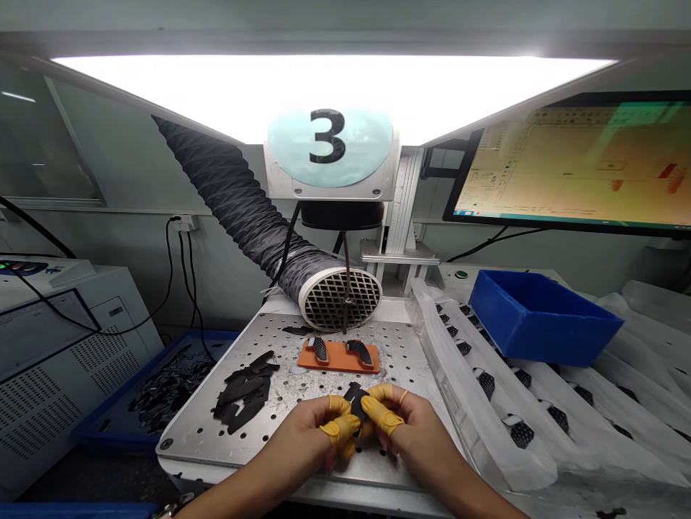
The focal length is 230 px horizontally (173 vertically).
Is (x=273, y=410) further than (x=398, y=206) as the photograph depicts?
No

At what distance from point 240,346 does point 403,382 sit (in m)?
0.271

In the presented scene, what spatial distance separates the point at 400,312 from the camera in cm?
51.9

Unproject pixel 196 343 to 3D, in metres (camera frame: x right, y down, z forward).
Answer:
(-0.772, 0.572, 1.132)

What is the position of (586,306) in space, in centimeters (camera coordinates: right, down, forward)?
(33.3, 8.5, 33.5)

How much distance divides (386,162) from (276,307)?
1.521ft

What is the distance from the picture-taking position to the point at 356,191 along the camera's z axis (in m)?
0.169

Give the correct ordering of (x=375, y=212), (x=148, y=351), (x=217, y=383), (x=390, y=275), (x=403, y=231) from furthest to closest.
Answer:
(x=148, y=351) > (x=390, y=275) > (x=403, y=231) > (x=217, y=383) > (x=375, y=212)

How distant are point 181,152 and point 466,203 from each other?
626 millimetres

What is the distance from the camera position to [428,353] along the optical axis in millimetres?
392

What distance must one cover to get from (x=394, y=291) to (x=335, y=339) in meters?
0.255

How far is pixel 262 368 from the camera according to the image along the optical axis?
1.075 ft

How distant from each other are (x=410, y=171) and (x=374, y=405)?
0.484 meters

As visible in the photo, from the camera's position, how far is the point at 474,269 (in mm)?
666

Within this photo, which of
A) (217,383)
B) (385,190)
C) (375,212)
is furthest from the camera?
(217,383)

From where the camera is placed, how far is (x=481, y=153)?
0.402m

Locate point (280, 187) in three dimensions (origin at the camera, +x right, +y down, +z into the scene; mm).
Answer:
(-50, -73, 169)

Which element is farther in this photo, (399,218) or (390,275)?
(390,275)

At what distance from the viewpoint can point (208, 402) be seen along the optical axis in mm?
281

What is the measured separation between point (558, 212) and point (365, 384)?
52.0cm

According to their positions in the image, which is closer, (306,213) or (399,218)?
(306,213)

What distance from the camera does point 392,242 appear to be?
1.740 ft

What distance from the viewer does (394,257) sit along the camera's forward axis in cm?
51.5
